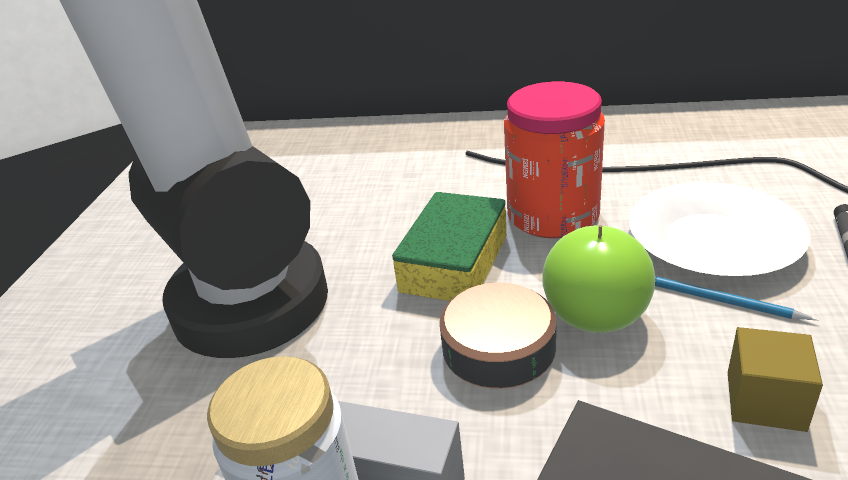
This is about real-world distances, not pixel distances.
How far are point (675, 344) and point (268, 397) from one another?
31.8cm

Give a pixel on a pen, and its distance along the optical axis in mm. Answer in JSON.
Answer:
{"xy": [731, 299], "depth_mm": 529}

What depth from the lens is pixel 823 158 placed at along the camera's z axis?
69.7 centimetres

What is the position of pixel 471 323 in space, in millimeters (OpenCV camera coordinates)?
(34, 60, 495)

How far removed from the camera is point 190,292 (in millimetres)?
561

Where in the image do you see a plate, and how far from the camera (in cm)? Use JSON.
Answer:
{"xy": [719, 229], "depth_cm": 60.9}

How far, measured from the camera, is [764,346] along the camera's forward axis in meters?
0.435

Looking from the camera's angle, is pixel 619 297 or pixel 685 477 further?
pixel 619 297

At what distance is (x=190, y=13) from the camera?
43.4 cm

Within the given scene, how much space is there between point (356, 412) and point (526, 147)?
28.1 cm

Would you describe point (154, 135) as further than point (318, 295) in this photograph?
No

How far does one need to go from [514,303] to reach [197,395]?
0.809 ft

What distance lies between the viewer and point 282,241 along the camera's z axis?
51.8cm

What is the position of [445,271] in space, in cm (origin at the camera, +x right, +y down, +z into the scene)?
(1.7, 2.5, 55.3)

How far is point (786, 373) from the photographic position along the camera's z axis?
1.362 ft

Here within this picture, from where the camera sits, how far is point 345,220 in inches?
27.31

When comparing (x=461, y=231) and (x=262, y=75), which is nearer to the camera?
(x=461, y=231)

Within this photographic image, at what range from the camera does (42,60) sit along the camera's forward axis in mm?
3019

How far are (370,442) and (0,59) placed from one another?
3231 millimetres
